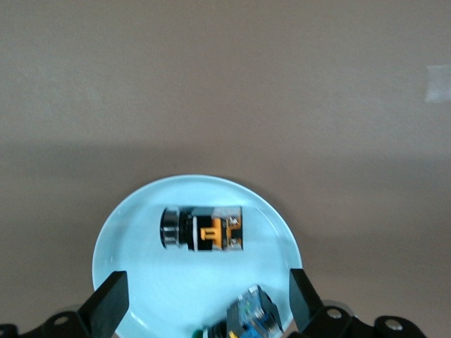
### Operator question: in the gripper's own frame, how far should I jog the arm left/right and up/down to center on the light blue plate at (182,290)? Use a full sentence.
Aligning the claw with the light blue plate at (182,290) in the gripper's frame takes 1.3 inches left and 2.3 inches down.

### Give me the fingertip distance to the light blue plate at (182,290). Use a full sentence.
The light blue plate at (182,290) is located 4.3 inches from the end effector's fingertips.

